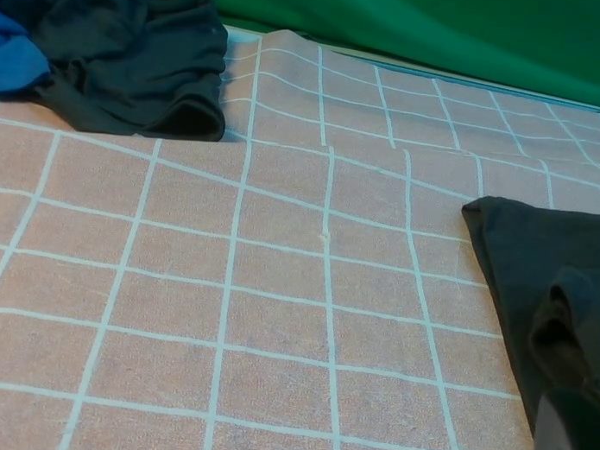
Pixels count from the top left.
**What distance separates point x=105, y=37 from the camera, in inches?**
20.1 inches from the camera.

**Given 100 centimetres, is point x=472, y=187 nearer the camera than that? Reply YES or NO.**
YES

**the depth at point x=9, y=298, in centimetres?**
The depth is 31.8 centimetres.

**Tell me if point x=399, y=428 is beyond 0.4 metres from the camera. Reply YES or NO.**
NO

